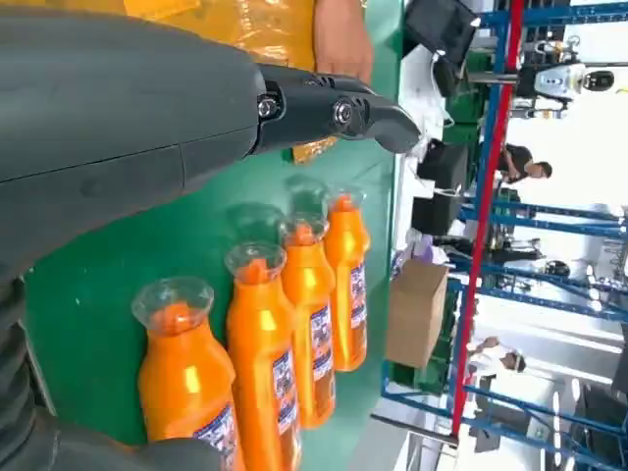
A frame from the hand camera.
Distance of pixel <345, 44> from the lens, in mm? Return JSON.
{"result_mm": 501}
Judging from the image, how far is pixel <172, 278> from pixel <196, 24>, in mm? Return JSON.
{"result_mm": 211}
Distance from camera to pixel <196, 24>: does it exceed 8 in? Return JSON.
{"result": true}
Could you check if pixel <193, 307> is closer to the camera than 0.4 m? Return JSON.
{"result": true}
